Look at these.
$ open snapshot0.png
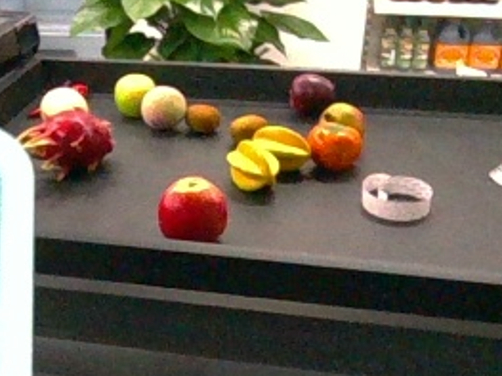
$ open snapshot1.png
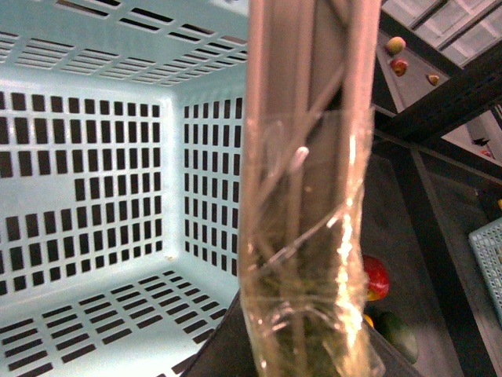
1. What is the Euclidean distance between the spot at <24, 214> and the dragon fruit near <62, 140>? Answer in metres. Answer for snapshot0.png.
0.81 m
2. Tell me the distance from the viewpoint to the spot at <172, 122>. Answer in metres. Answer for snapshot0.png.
1.39 m
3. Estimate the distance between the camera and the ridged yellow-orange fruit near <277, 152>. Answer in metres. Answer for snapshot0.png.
1.21 m
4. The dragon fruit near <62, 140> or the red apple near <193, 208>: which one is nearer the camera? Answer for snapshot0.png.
The red apple
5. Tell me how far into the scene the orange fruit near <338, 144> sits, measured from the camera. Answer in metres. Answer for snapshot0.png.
1.23 m
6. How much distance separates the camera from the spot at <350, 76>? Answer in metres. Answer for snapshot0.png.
1.50 m
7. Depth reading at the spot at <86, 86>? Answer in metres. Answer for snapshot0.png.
1.54 m
